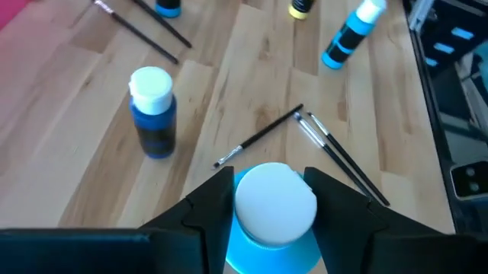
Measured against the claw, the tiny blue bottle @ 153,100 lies left.
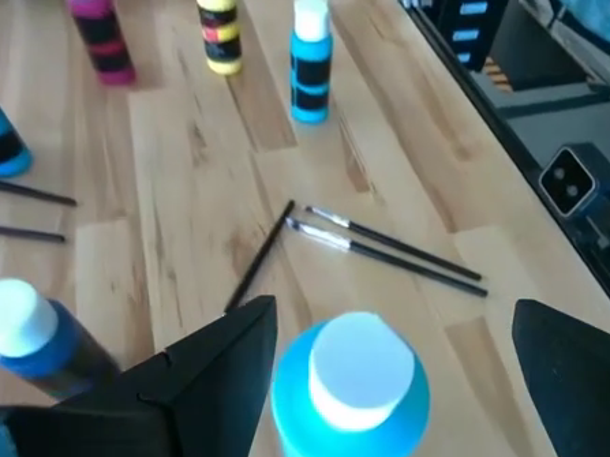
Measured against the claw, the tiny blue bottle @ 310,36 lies left.
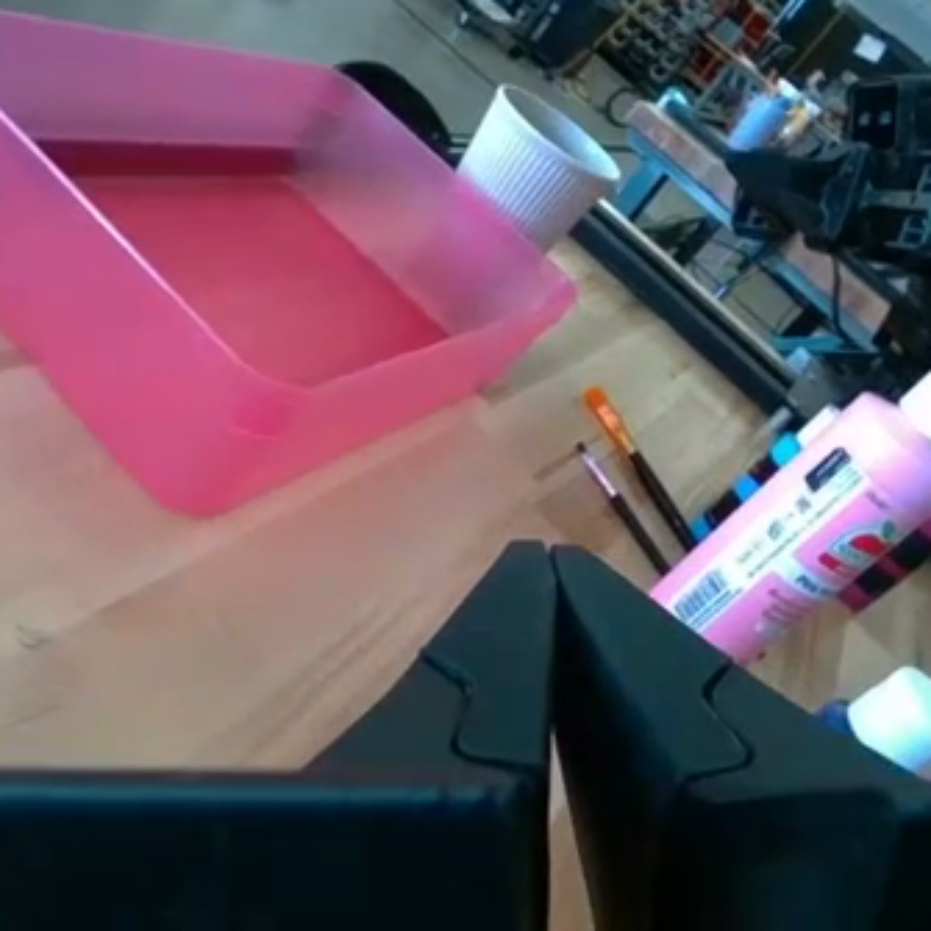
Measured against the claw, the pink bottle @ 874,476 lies right.
